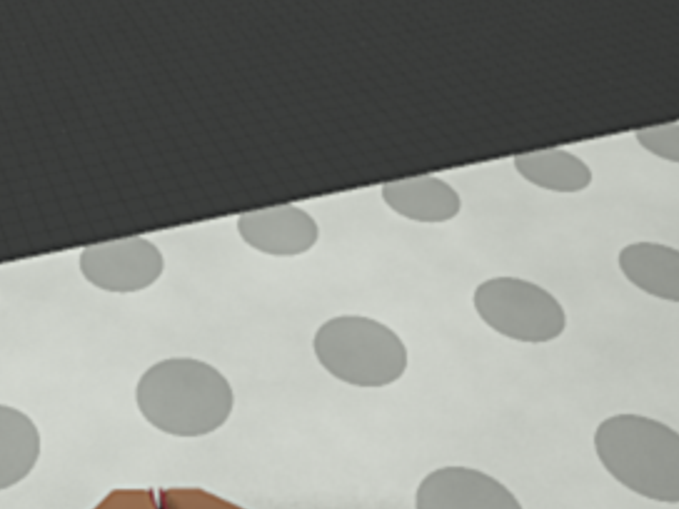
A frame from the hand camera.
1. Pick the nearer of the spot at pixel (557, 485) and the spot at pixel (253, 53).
The spot at pixel (557, 485).
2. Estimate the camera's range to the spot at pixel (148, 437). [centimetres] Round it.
Around 26 cm.
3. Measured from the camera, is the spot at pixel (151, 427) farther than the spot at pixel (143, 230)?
No.
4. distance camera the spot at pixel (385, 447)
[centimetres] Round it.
Around 27 cm.
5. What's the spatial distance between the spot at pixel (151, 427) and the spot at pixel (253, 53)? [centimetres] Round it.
Around 169 cm.
